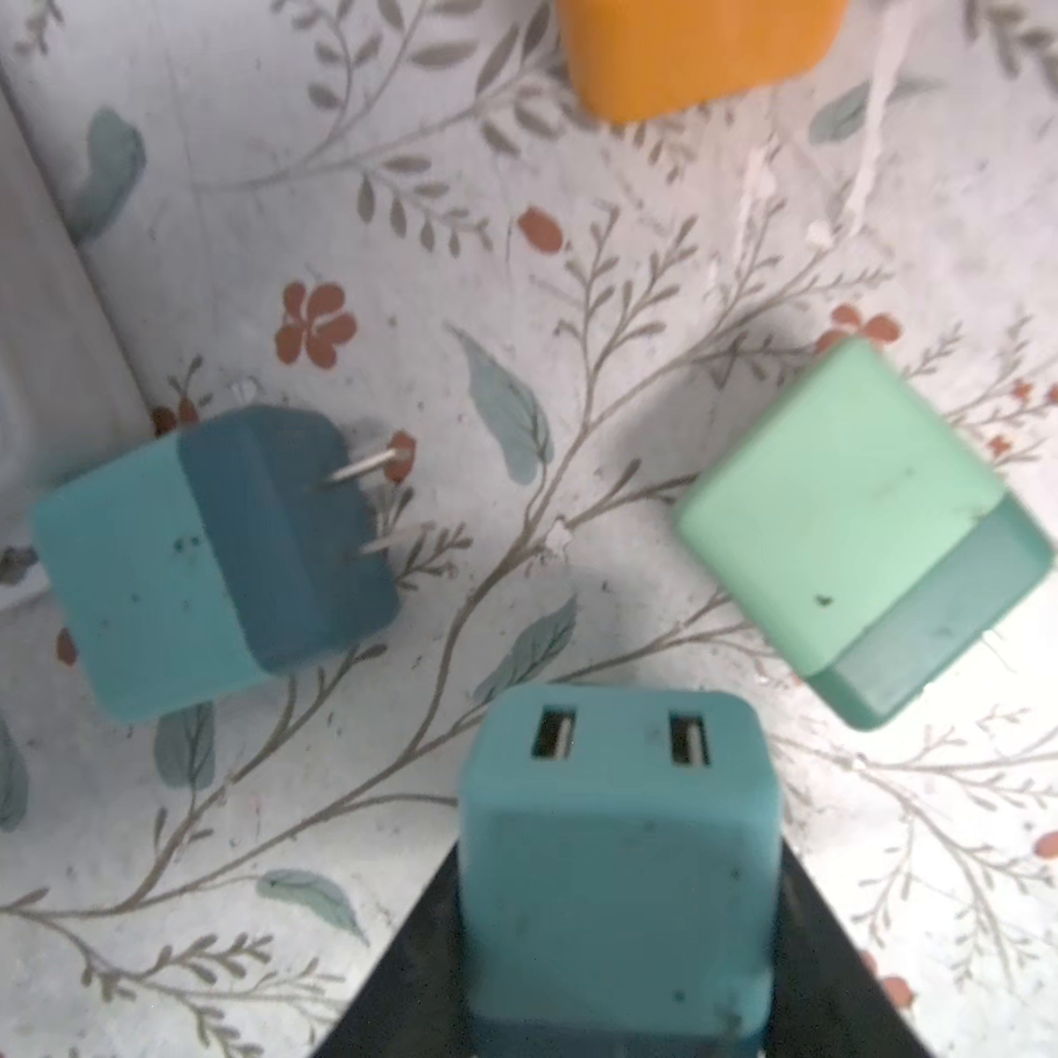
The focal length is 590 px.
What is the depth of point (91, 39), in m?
0.11
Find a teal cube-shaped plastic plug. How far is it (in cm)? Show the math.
Pixel: (617, 787)
Endpoints: (460, 871), (778, 871)
Span in the image = 778 - 460 = 318 px
Actual span ≈ 3.9 cm
Depth = focal length × actual span / span in the image = 590 × 3.9 / 318 = 7.2 cm
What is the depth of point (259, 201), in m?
0.12
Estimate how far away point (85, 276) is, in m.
0.12
